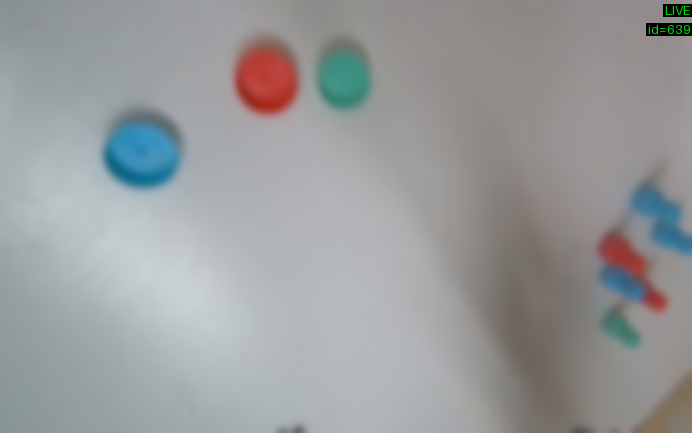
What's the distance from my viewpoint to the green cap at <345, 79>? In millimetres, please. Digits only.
219
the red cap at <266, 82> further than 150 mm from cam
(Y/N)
Y.
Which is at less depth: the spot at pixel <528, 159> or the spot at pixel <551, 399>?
spot at pixel <528, 159>
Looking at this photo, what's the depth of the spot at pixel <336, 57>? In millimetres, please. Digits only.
213
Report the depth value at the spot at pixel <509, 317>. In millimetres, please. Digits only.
365
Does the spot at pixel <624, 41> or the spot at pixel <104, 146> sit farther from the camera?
spot at pixel <624, 41>
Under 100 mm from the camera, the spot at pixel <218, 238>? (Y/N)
N.
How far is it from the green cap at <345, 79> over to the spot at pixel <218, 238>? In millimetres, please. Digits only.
99
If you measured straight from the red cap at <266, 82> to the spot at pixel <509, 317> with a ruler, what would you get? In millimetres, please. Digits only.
279
